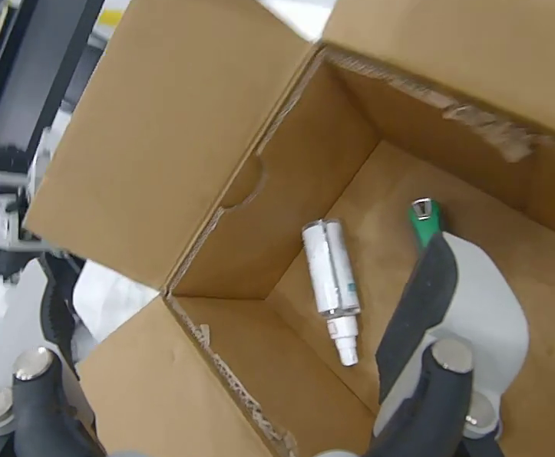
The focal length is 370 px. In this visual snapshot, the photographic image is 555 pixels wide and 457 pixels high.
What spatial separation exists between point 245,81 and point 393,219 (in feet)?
0.654

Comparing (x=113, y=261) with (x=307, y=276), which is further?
(x=307, y=276)

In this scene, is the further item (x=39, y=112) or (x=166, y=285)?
(x=39, y=112)

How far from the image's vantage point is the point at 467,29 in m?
0.203

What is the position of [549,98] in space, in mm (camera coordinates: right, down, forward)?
(128, -60, 182)

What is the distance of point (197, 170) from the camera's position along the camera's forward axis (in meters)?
0.288

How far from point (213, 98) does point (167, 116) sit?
0.036 m

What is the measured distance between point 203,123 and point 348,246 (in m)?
0.201

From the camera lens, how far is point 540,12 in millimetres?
184

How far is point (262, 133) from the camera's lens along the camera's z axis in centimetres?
28.8

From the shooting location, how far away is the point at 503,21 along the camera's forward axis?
193mm

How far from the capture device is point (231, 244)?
333mm

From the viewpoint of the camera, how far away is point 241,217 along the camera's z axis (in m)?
0.322

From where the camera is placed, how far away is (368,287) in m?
0.378

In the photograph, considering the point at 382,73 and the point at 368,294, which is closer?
the point at 382,73

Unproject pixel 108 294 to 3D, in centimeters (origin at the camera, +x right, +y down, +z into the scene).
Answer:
(-28.7, 12.1, 59.7)

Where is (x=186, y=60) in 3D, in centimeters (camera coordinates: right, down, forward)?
(-6.7, -11.5, 25.7)

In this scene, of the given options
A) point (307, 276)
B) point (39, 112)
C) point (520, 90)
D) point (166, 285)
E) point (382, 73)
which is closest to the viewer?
point (520, 90)

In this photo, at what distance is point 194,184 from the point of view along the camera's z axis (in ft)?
0.955

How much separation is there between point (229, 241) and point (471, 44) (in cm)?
22.6

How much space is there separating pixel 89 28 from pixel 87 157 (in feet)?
1.626

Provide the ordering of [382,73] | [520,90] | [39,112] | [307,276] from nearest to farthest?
1. [520,90]
2. [382,73]
3. [307,276]
4. [39,112]

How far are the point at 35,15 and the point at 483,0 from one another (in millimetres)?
944
